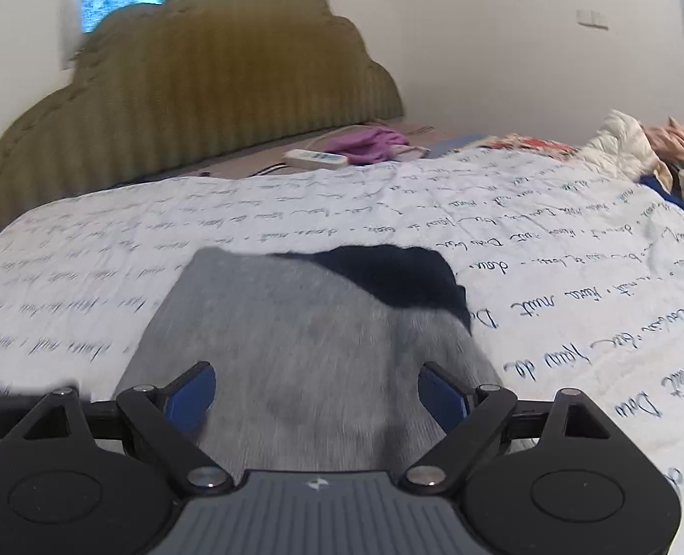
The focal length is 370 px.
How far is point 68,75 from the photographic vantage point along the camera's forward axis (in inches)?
27.57

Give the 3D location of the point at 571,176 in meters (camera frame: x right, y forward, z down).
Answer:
(0.400, 0.543, -0.174)

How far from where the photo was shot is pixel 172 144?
1.000 m

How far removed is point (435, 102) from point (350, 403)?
2137 mm

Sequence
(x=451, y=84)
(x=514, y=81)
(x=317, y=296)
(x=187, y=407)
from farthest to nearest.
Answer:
(x=451, y=84)
(x=514, y=81)
(x=317, y=296)
(x=187, y=407)

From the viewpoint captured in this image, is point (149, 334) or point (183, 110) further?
point (183, 110)

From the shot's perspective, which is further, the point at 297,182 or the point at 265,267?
the point at 297,182

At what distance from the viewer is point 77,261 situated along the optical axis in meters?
0.398

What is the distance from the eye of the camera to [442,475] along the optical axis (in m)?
0.057

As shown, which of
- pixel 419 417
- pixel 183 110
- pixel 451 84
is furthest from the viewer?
pixel 451 84

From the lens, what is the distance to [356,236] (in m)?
0.431

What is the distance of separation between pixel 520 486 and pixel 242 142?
4.364 feet

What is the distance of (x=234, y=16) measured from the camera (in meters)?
1.009

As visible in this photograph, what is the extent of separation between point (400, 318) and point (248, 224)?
0.993ft

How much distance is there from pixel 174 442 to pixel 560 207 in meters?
0.572

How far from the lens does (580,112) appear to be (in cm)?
147.3

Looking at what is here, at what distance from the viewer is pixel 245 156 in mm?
1218

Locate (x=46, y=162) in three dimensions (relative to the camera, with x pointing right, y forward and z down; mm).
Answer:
(-747, 697, -298)

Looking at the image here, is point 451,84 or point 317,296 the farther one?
point 451,84

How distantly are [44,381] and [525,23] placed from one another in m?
2.213

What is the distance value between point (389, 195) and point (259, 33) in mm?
1018

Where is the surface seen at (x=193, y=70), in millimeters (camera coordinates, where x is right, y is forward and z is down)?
(-454, 968, -648)

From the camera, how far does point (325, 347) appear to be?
206 millimetres
